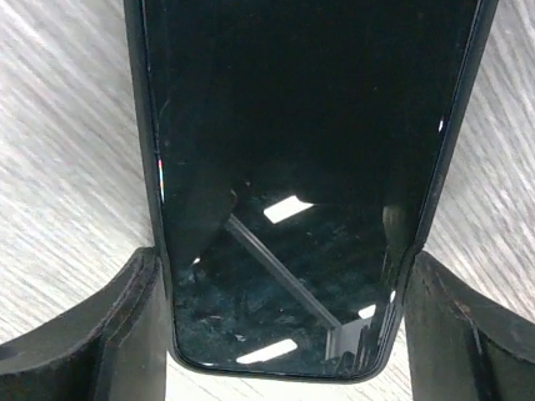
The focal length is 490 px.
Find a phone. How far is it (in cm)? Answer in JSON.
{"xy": [308, 33], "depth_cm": 10.4}
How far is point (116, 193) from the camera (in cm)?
14.3
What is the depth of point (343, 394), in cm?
20.0
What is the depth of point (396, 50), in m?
0.107
